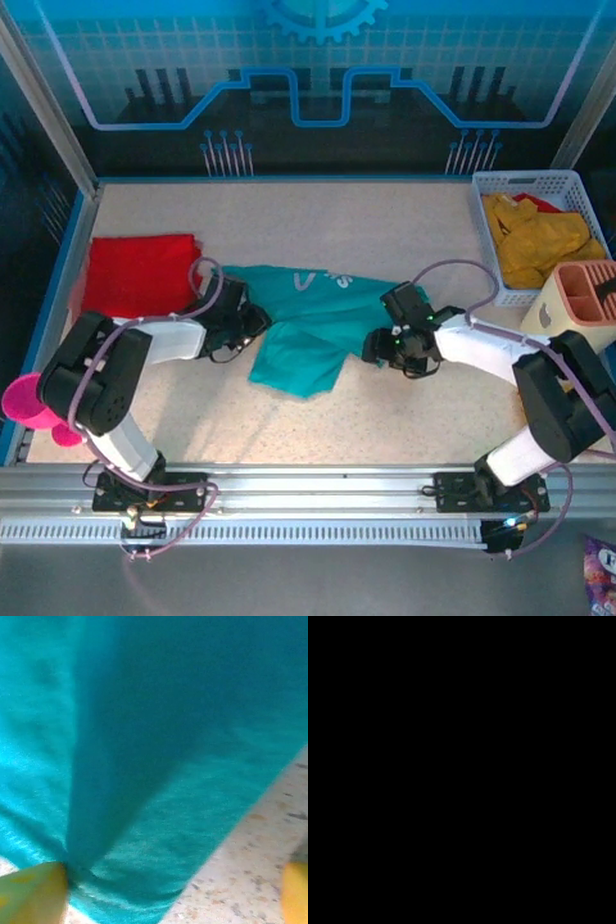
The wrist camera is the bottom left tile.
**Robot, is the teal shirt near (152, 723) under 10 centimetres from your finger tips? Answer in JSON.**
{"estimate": true}

